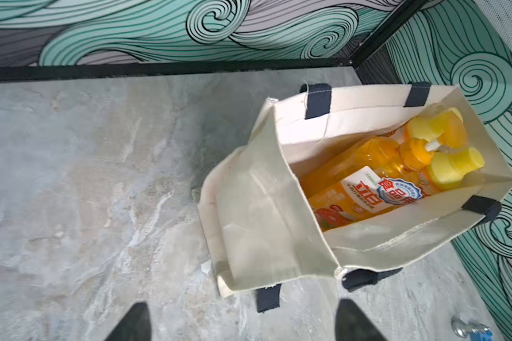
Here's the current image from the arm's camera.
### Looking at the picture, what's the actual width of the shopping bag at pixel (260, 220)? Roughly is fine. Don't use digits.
eighteen centimetres

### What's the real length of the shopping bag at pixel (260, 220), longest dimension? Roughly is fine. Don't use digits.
forty-one centimetres

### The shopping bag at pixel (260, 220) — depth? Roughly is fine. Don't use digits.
thirty centimetres

